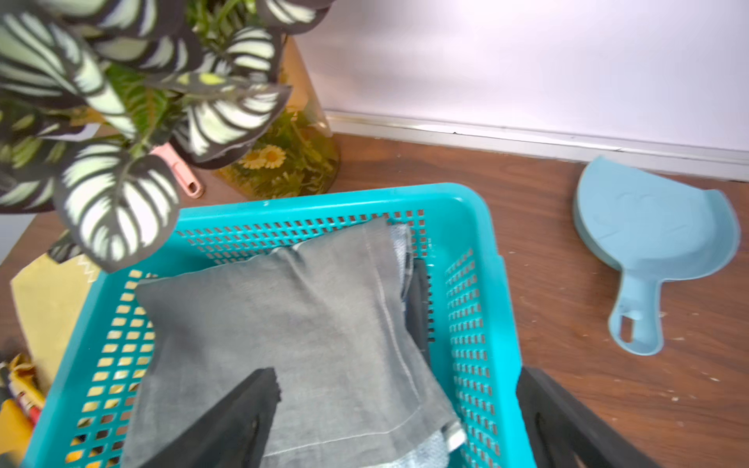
<question>How far in the gripper's pointing direction does the dustpan at (648, 243) lie beyond the fingertips (cm)? A rough figure will do.</question>
<answer>18</answer>
<question>Relative to the gripper, how far over to the left or right is the dustpan at (648, 243) (cm)? A rough figure will do. Count right as positive.</question>
<answer>28</answer>
